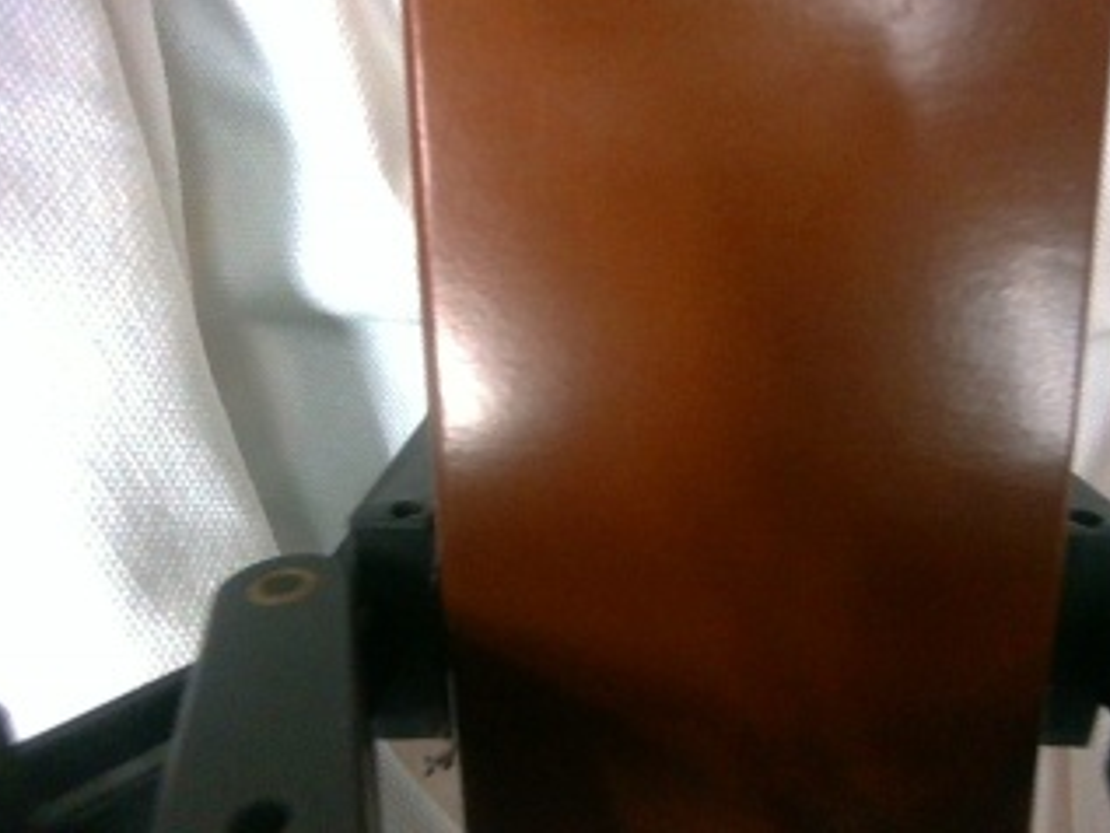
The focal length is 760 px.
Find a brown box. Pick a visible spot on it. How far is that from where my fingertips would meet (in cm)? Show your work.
Where the fingertips would meet: at (689, 456), depth ~ 11.2 cm
Brown box: at (754, 414), depth ~ 6.6 cm
Forward = object depth - fingertip depth = 6.6 - 11.2 = -4.6 cm
Right of the fingertips ~ 0.2 cm
Down from the fingertips ~ -0.6 cm
Distance = sqrt(forward**2 + right**2 + down**2) = sqrt((-4.6)**2 + 0.2**2 + (-0.6)**2) = 4.6 cm
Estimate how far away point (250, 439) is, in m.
0.120
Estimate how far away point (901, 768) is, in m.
0.071
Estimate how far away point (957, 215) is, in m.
0.062
